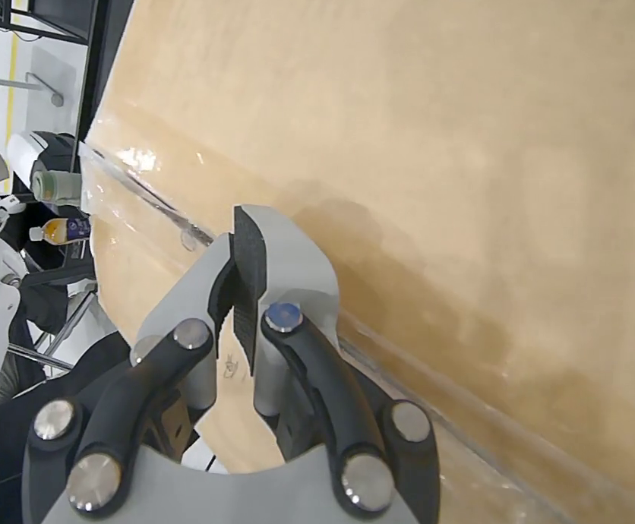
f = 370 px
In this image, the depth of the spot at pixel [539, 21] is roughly 9.2 centimeters.
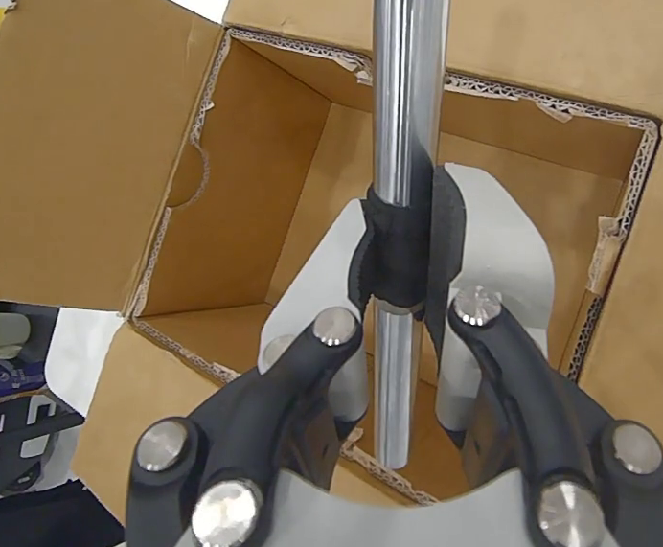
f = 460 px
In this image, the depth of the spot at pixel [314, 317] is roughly 9.3 centimeters.
